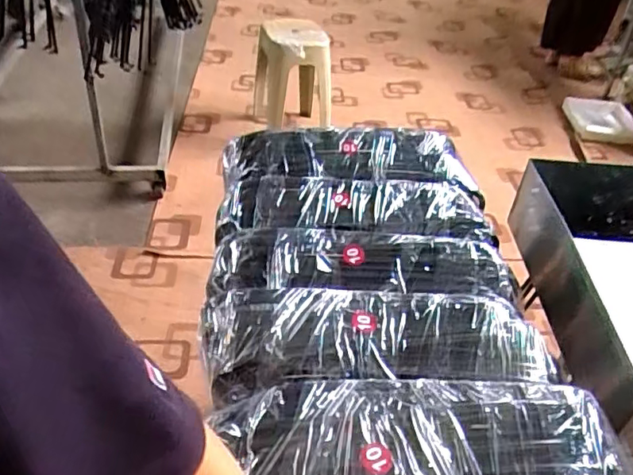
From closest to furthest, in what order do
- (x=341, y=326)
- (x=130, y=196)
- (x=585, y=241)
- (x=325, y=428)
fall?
(x=325, y=428) < (x=341, y=326) < (x=585, y=241) < (x=130, y=196)

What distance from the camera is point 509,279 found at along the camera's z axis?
2.181 feet

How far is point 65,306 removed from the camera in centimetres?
23.9

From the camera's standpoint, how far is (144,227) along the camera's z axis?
2092 millimetres

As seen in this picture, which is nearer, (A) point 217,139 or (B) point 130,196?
(B) point 130,196

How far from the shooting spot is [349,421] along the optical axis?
1.519 ft

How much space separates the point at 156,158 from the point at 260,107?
0.635 m

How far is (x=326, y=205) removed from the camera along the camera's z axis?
71.2 centimetres

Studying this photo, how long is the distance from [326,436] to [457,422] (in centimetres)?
11.1

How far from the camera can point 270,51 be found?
228.3 centimetres

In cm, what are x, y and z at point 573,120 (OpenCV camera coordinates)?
(123.8, -56.6, 263.3)

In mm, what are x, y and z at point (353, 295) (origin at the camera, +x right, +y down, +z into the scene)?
(39, 62, 591)

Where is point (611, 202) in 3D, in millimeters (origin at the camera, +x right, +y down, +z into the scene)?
(471, -55, 867)

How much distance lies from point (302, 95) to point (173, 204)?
29.24 inches

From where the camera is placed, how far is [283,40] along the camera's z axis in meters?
2.160

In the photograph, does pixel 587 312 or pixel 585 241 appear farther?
pixel 587 312

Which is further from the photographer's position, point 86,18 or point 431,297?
point 86,18

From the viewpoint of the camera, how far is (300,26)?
2.357m

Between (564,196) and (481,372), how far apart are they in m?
0.446

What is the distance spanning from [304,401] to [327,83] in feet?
7.046

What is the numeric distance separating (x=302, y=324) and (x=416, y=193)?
281 mm

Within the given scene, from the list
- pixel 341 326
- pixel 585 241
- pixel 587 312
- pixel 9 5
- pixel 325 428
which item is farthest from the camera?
pixel 9 5

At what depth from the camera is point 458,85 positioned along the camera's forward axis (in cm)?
278.6
